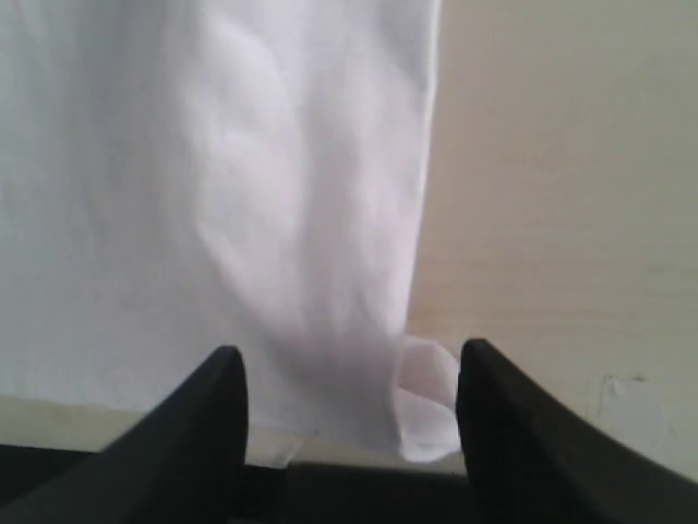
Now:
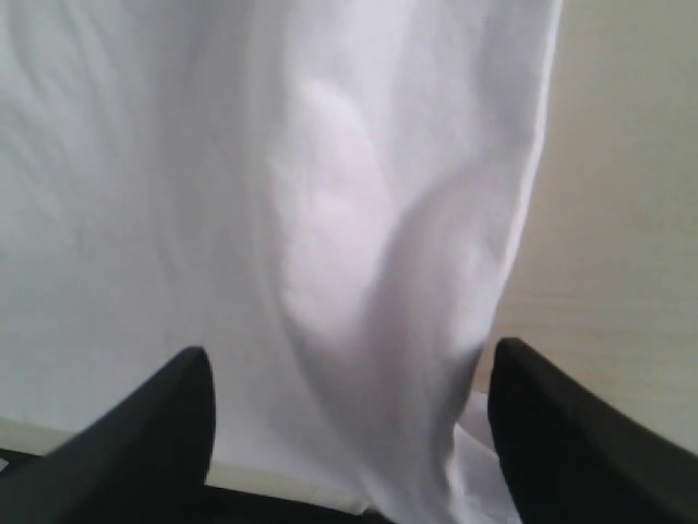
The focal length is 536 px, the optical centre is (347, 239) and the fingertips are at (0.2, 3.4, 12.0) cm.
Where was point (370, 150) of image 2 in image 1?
[281, 91]
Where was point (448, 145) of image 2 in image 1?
[353, 87]
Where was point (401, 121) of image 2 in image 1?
[309, 62]
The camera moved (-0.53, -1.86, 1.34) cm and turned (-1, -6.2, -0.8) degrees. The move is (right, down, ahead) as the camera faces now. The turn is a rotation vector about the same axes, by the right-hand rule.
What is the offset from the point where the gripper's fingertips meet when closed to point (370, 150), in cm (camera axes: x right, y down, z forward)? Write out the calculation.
In image 1: (281, 91)
Lens distortion: small
With the camera's turn undone = (281, 91) rotated by (1, 6.2, 0.8) degrees = (341, 81)
Parallax in y = 81 - 150 = -69 px
Pixels from centre = 81 - 239 = -158 px
Depth = (focal length * move down - pixels from centre * move ahead) / parallax = (536 * (-1.86) - (-158) * 1.34) / (-69) = (-996.96 - (-211.72)) / (-69) = -785.24 / (-69) = 11.4 cm
Right of the camera = (x - centre x) * depth / focal length = (370 - 347) * 11.4 / 536 = 0.5 cm
Down from the camera = (y - centre y) * depth / focal length = (150 - 239) * 11.4 / 536 = -1.9 cm
Offset = (right, down, depth) - fingertips = (0.5, -1.9, 11.4) - (0.2, 3.4, 12.0) = (0.3, -5.3, -0.6) cm
Between the fingers? no
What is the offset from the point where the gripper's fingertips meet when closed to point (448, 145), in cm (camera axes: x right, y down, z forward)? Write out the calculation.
In image 1: (353, 87)
Lens distortion: small
With the camera's turn undone = (353, 87) rotated by (1, 6.2, 0.8) degrees = (414, 76)
Parallax in y = 76 - 145 = -69 px
Pixels from centre = 76 - 239 = -163 px
Depth = (focal length * move down - pixels from centre * move ahead) / parallax = (536 * (-1.86) - (-163) * 1.34) / (-69) = (-996.96 - (-218.42)) / (-69) = -778.54 / (-69) = 11.3 cm
Right of the camera = (x - centre x) * depth / focal length = (448 - 347) * 11.3 / 536 = 2.1 cm
Down from the camera = (y - centre y) * depth / focal length = (145 - 239) * 11.3 / 536 = -2.0 cm
Offset = (right, down, depth) - fingertips = (2.1, -2.0, 11.3) - (0.2, 3.4, 12.0) = (1.9, -5.4, -0.7) cm
Between the fingers? no
